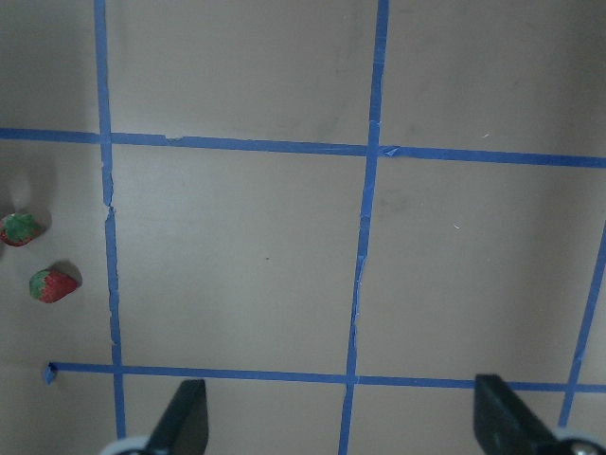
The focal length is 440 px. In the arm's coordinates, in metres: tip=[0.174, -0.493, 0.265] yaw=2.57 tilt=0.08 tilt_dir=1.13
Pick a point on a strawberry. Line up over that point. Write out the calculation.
Strawberry: pixel (51, 284)
Spot straight below the gripper: (316, 238)
Error right in the picture: about -0.245 m
Error up in the picture: about -0.031 m
Picture right, in the arm's axes = (cos(yaw), sin(yaw)) = (cos(2.57), sin(2.57)) = (-0.841, 0.541)
Picture up, in the arm's axes = (-sin(yaw), cos(yaw)) = (-0.541, -0.841)
Move = error right * picture right + error up * picture up = -0.245 * (-0.841, 0.541) + (-0.031) * (-0.541, -0.841) = (0.223, -0.106) m
Goal = tip + move = (0.174, -0.493) + (0.223, -0.106) = (0.397, -0.599) m
Distance to move = sqrt(0.223^2 + (-0.106)^2) = 0.247 m
Already lined up (within 0.02 m)? 0.247 >= 0.02, so no
